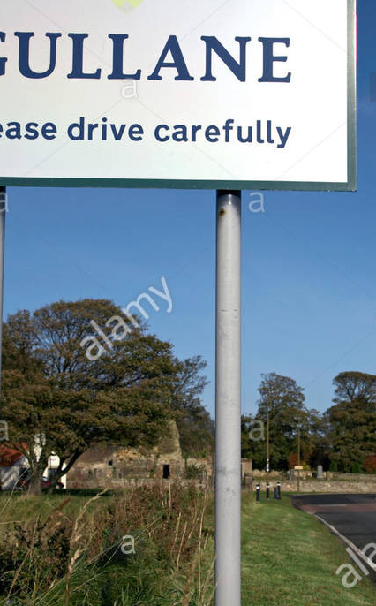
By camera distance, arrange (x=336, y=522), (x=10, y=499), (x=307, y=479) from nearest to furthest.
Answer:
(x=10, y=499) → (x=336, y=522) → (x=307, y=479)

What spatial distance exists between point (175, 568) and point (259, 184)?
3.65m

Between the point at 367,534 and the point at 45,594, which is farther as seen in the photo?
the point at 367,534

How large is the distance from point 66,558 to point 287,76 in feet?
12.6

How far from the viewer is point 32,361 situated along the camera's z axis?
3967 cm

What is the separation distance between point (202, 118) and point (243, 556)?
9.80m

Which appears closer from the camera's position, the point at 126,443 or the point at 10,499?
the point at 10,499

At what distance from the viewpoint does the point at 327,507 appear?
4168 centimetres

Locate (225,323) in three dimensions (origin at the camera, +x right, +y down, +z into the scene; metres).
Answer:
(0.20, 0.11, 4.98)

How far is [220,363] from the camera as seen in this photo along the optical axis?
4.93 metres

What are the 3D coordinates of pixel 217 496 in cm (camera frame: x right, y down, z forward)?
(16, 103, 486)

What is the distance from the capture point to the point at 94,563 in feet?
23.7

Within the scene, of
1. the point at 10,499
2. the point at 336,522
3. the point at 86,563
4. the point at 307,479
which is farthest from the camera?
the point at 307,479

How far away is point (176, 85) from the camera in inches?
213

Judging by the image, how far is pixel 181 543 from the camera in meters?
8.34

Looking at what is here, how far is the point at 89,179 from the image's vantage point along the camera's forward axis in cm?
531

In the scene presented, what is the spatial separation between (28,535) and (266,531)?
14458mm

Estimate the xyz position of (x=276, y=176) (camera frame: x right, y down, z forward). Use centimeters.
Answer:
(51, -72, 526)

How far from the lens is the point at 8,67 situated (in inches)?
216

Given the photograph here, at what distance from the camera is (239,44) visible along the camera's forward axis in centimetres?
545

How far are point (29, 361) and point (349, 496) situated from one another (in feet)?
104

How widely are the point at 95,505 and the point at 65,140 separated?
17.0ft

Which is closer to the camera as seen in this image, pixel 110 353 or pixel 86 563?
pixel 86 563
